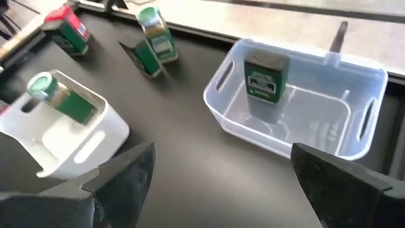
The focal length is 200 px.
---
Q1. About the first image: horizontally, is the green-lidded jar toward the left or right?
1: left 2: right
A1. 1

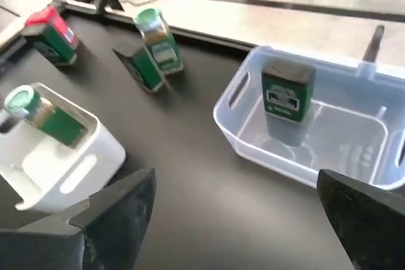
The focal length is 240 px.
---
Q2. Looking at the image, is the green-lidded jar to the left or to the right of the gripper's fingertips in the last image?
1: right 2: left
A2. 2

